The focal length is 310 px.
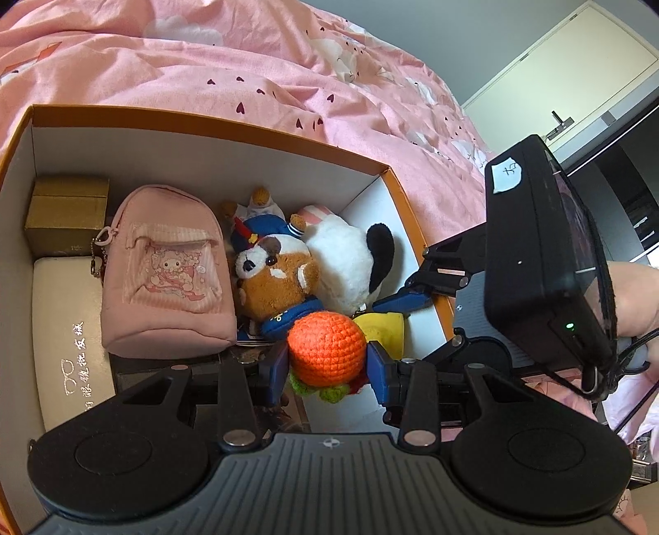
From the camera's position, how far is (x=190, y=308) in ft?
0.545

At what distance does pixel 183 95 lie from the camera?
0.241 metres

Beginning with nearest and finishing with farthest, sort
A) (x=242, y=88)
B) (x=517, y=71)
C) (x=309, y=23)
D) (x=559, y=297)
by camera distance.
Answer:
(x=559, y=297) < (x=242, y=88) < (x=309, y=23) < (x=517, y=71)

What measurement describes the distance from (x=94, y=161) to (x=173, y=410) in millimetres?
177

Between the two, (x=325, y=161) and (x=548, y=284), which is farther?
(x=325, y=161)

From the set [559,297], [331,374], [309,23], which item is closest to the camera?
[559,297]

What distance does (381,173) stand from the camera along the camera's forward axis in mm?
275

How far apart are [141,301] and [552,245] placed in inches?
7.27

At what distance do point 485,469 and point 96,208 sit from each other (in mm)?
222

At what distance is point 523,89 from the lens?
5.472ft

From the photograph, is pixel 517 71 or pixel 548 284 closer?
pixel 548 284

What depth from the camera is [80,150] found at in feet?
0.434

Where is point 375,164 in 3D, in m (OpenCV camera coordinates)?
(0.039, -0.098, 0.261)

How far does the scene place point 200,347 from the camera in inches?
6.48

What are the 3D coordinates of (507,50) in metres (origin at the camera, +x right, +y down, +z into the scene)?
(1.375, -1.743, 1.607)

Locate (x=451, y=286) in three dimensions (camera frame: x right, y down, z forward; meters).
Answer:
(0.078, 0.007, 0.188)

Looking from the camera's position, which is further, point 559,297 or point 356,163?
point 356,163

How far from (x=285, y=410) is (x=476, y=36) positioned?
2.486 meters

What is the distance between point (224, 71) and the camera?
0.303 m

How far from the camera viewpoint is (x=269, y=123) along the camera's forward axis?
0.981 feet

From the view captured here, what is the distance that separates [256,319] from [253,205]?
0.098 m

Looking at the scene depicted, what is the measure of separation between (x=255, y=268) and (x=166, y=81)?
249mm

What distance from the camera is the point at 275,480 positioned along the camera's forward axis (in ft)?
0.155
